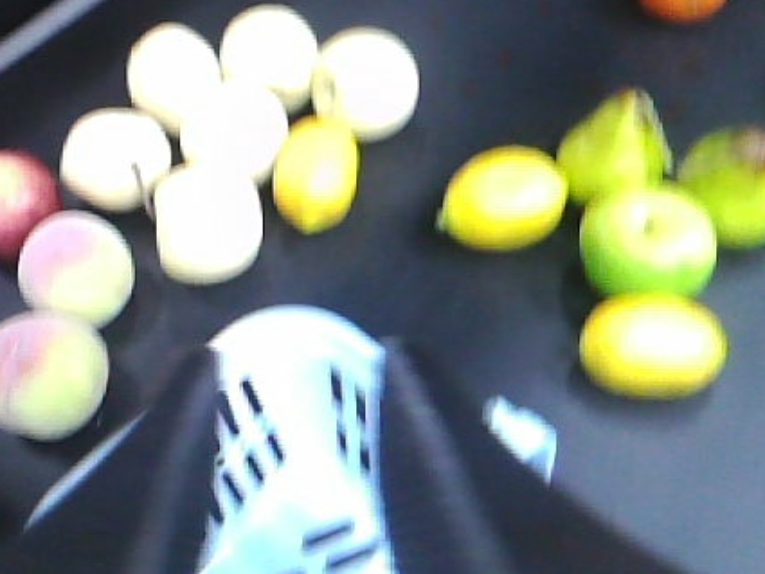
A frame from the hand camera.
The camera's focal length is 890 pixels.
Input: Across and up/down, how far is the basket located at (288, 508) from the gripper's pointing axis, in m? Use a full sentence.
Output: The alignment correction needed for the basket located at (288, 508) in the gripper's frame is 0.004 m to the left and 0.306 m down.
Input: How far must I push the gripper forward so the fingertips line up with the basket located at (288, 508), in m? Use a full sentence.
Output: In the pointing direction, the distance still to close between the jaws and the basket located at (288, 508) is 0.322 m.
